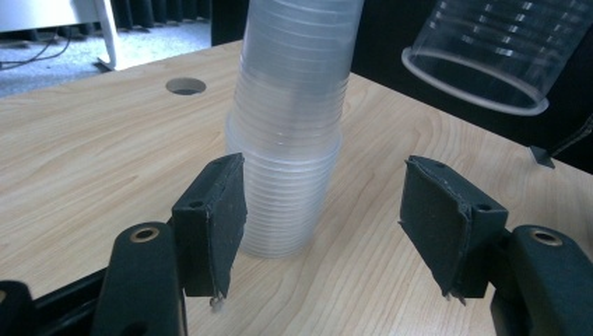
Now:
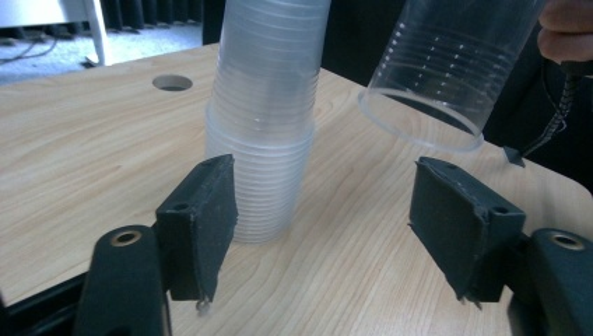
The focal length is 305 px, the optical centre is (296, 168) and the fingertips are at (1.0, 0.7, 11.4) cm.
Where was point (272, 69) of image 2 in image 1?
[296, 80]
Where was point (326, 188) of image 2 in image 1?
[348, 195]
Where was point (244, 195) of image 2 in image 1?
[265, 210]
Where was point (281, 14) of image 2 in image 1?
[309, 21]
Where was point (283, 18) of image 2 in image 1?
[311, 26]
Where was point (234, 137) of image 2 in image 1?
[255, 151]
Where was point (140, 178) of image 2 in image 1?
[157, 189]
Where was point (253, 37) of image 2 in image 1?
[278, 46]
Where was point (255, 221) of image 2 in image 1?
[277, 237]
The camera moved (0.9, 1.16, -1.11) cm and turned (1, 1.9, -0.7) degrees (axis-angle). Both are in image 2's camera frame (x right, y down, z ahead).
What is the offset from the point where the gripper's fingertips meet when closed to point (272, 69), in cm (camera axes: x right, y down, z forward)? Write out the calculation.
Match in image 1: (296, 80)
Lens distortion: small
With the camera's turn undone = (296, 80) rotated by (-1, -1.9, 0.7) degrees = (287, 86)
Parallax in y = 86 - 69 = 17 px
Pixels from centre = 86 - 168 = -82 px
Depth = (focal length × move down - pixels from centre × move ahead) / parallax = (305 × 1.16 - (-82) × (-1.11)) / 17 = (353.8 - 91.02) / 17 = 262.78 / 17 = 15.5 cm
Right of the camera = (x - centre x) × depth / focal length = (272 - 296) × 15.5 / 305 = -1.2 cm
Down from the camera = (y - centre y) × depth / focal length = (69 - 168) × 15.5 / 305 = -5.0 cm
Offset = (right, down, depth) - fingertips = (-1.2, -5.0, 15.5) - (1.0, 0.7, 11.4) = (-2.2, -5.7, 4.1) cm
Between the fingers? no
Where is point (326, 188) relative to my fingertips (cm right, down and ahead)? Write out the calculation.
Match in image 1: (348, 195)
Lens distortion: small
With the camera's turn undone = (348, 195) rotated by (-1, -1.9, 0.7) degrees = (337, 201)
Parallax in y = 201 - 188 = 13 px
Pixels from centre = 201 - 168 = 33 px
Depth = (focal length × move down - pixels from centre × move ahead) / parallax = (305 × 1.16 - 33 × (-1.11)) / 13 = (353.8 - (-36.63)) / 13 = 390.43 / 13 = 30.0 cm
Right of the camera = (x - centre x) × depth / focal length = (326 - 296) × 30.0 / 305 = 3.0 cm
Down from the camera = (y - centre y) × depth / focal length = (188 - 168) × 30.0 / 305 = 2.0 cm
Offset = (right, down, depth) - fingertips = (3.0, 2.0, 30.0) - (1.0, 0.7, 11.4) = (2.0, 1.3, 18.6) cm
Between the fingers? no
